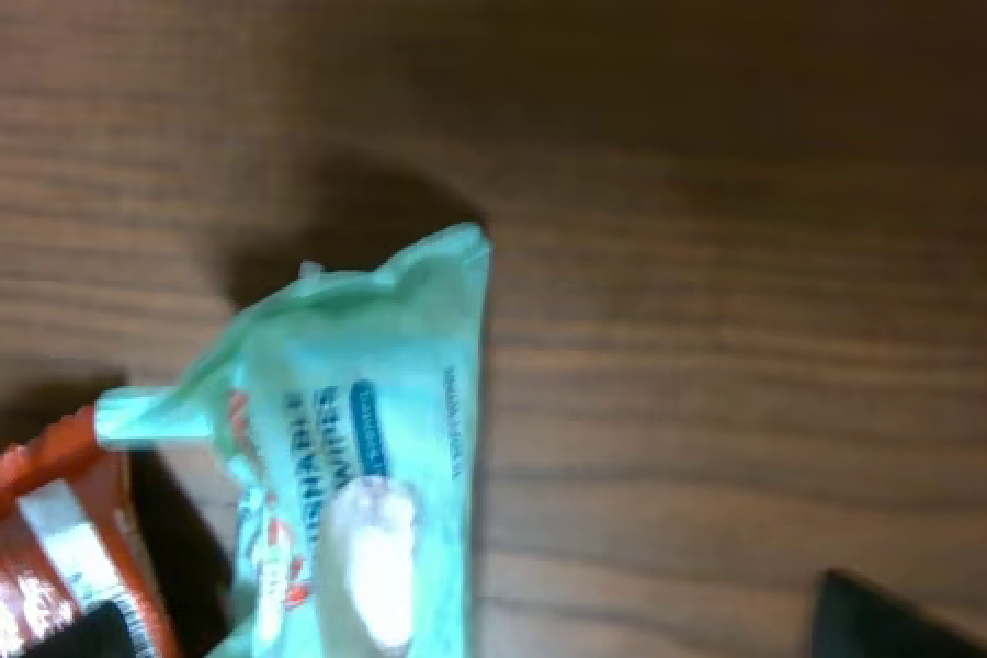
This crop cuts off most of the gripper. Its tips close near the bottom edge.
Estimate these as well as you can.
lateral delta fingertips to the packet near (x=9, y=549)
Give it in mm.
left 88 millimeters
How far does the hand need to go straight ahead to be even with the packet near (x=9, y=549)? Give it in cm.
4 centimeters
